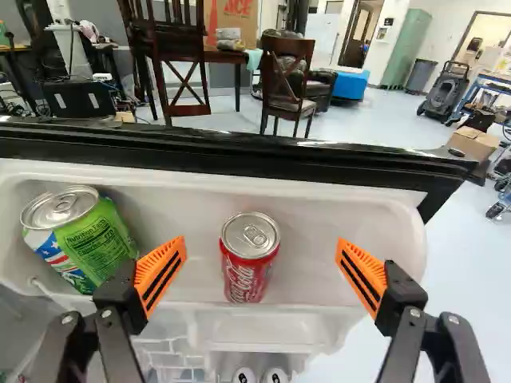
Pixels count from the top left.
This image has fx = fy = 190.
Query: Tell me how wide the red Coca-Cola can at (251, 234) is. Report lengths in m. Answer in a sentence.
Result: The physical width of the red Coca-Cola can at (251, 234) comes out to 0.045 m.
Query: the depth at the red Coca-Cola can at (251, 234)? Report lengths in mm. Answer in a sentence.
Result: The red Coca-Cola can at (251, 234) lies at roughly 173 mm from the camera.
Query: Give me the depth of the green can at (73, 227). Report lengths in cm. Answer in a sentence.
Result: The camera is separated from the green can at (73, 227) by 14.6 cm.
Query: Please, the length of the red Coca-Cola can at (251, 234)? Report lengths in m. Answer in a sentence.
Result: A ruler laid along the red Coca-Cola can at (251, 234) would read about 0.095 m.
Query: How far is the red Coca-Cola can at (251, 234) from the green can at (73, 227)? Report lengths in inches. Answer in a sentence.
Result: Measured in 3D, the distance from the red Coca-Cola can at (251, 234) to the green can at (73, 227) is 5.5 in.
